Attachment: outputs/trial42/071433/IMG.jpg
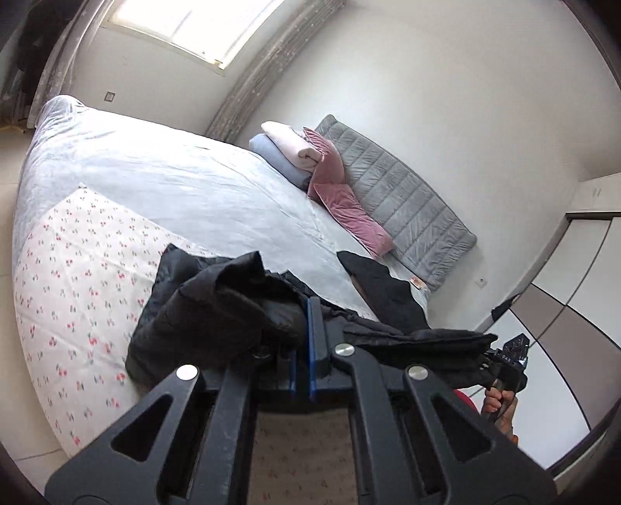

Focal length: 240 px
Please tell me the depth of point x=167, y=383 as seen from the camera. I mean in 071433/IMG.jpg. 2.4 inches.
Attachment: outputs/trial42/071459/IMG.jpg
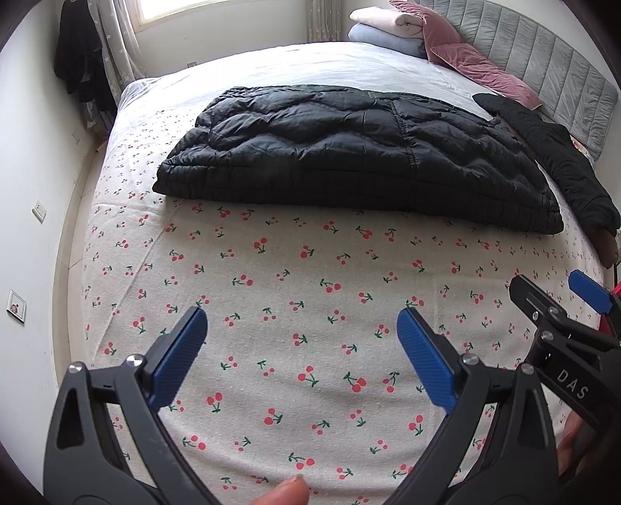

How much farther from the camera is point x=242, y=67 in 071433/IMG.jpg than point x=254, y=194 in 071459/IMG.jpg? 62.0 inches.
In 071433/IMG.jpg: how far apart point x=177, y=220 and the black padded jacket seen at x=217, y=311 21.5 inches.
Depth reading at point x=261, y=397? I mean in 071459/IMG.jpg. 6.3 inches.
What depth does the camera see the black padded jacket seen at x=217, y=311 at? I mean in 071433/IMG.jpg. 3.3 inches.
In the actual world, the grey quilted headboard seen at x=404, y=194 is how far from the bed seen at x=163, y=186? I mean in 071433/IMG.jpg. 65.4 inches.
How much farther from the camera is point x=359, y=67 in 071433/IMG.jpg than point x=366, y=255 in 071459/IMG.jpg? 62.3 inches.
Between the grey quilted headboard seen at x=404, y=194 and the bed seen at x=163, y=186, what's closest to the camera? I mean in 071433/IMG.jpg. The bed.
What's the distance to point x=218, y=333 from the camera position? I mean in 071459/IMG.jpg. 7.4 inches.
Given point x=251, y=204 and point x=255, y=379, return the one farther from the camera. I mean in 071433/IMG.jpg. Point x=251, y=204.
